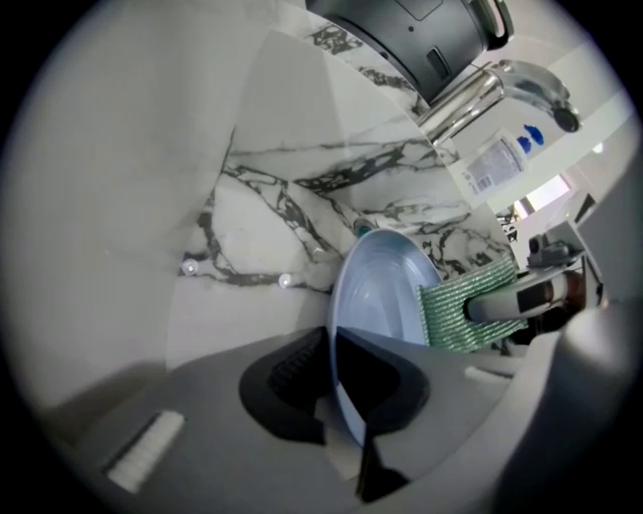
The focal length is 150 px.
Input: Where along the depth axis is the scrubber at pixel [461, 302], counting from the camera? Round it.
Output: 11 centimeters
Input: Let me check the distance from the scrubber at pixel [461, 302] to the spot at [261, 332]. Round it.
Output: 18 centimeters
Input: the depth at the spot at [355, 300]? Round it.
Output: 13 centimeters
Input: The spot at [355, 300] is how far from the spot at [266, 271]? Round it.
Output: 8 centimeters
